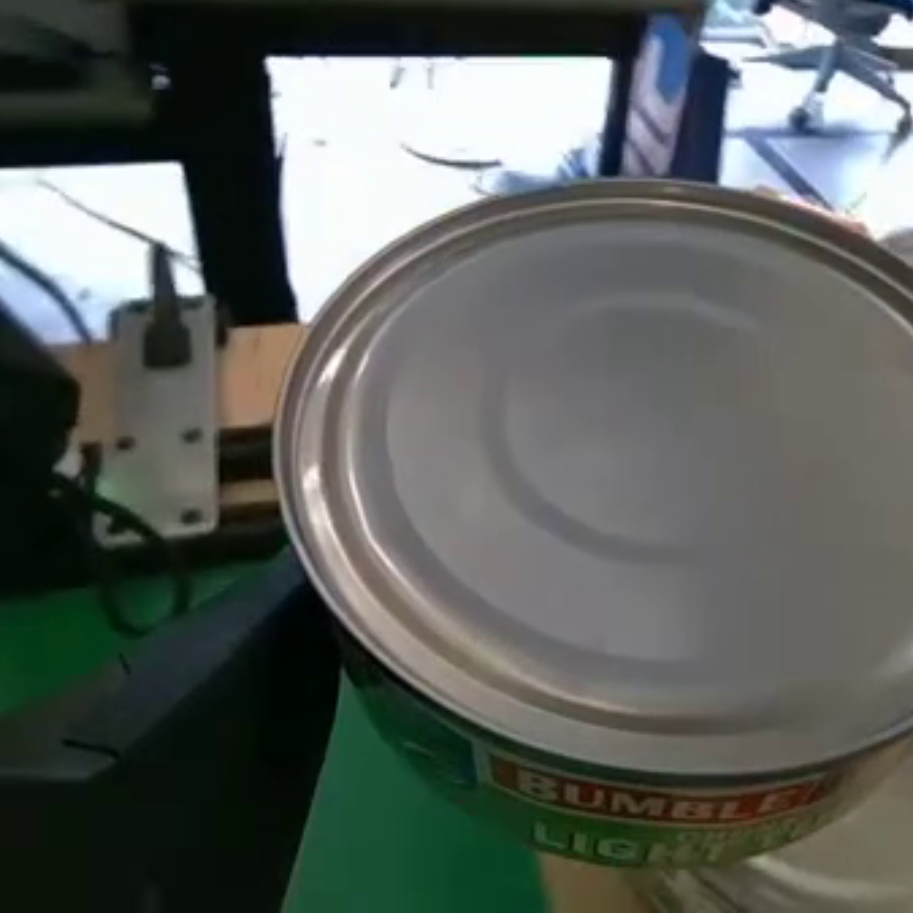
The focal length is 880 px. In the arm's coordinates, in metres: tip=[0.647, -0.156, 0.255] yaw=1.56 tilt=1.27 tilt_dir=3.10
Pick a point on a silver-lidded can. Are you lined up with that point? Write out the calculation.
Silver-lidded can: pixel (659, 494)
Spot straight below the gripper: (666, 574)
Gap right in the picture ~ -0.005 m
Gap up in the picture ~ -0.009 m, after correcting for the viewing angle (in raw pixels, the point is above the landing spot)
Picture right, in the arm's axes = (cos(yaw), sin(yaw)) = (cos(1.56), sin(1.56)) = (0.011, 1.000)
Picture up, in the arm's axes = (-sin(yaw), cos(yaw)) = (-1.000, 0.011)
Move = gap right * picture right + gap up * picture up = -0.005 * (0.011, 1.000) + (-0.009) * (-1.000, 0.011) = (0.009, -0.005) m
Goal = tip + move = (0.647, -0.156) + (0.009, -0.005) = (0.656, -0.161) m
Distance to move = sqrt(0.009**2 + (-0.005)**2) = 0.010 m
Lined up (within 0.02 m)? 0.010 < 0.02, so yes
